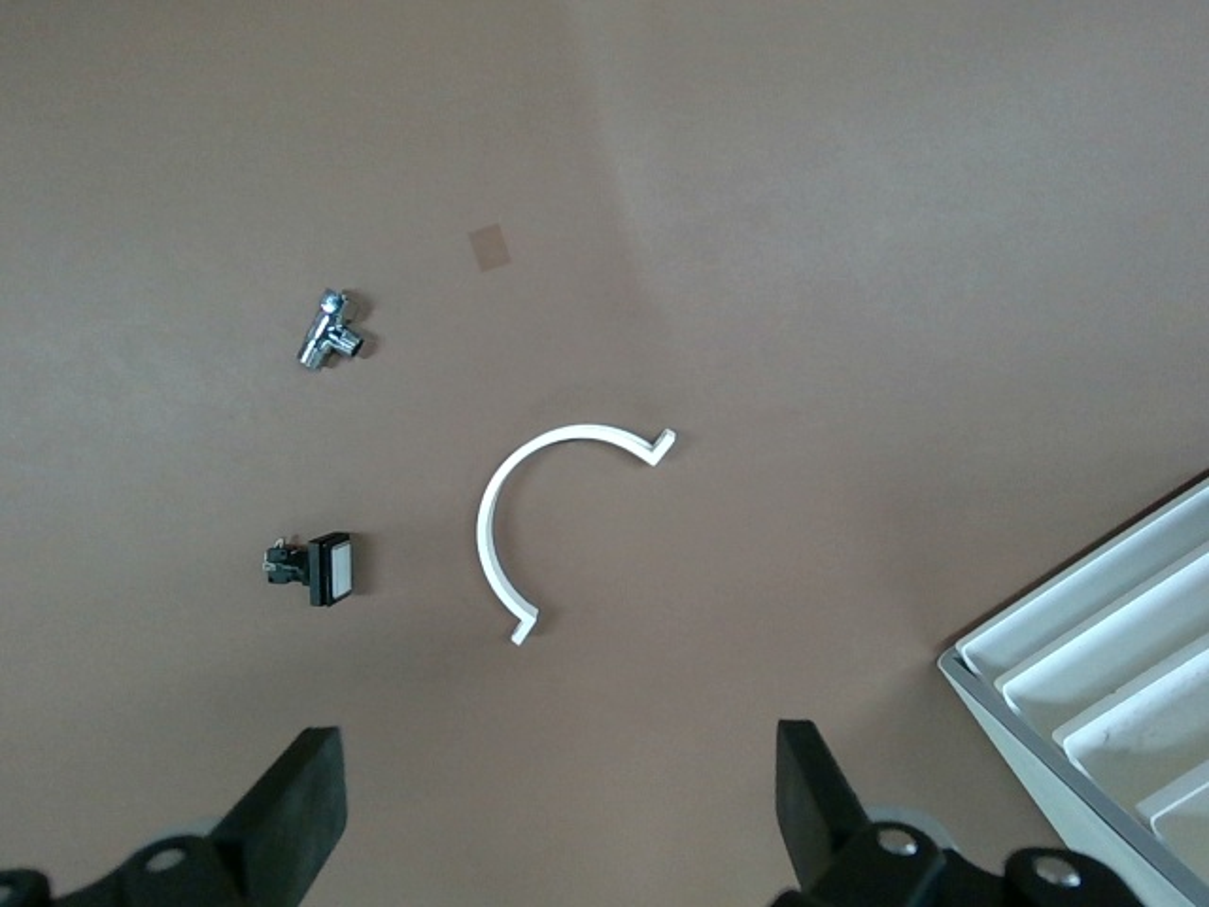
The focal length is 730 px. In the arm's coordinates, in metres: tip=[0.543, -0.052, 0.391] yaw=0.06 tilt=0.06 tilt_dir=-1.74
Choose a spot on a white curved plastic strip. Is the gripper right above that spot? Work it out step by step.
White curved plastic strip: at (648, 452)
Spot straight below the gripper: (604, 465)
Error right in the picture ~ 0.033 m
Error up in the picture ~ 0.012 m
Picture right, in the arm's axes = (cos(yaw), sin(yaw)) = (cos(0.06), sin(0.06)) = (0.998, 0.060)
Picture up, in the arm's axes = (-sin(yaw), cos(yaw)) = (-0.060, 0.998)
Move = error right * picture right + error up * picture up = 0.033 * (0.998, 0.060) + 0.012 * (-0.060, 0.998) = (0.032, 0.014) m
Goal = tip + move = (0.543, -0.052) + (0.032, 0.014) = (0.575, -0.038) m
Distance to move = sqrt(0.032**2 + 0.014**2) = 0.035 m
Lined up (within 0.02 m)? 0.035 >= 0.02, so no
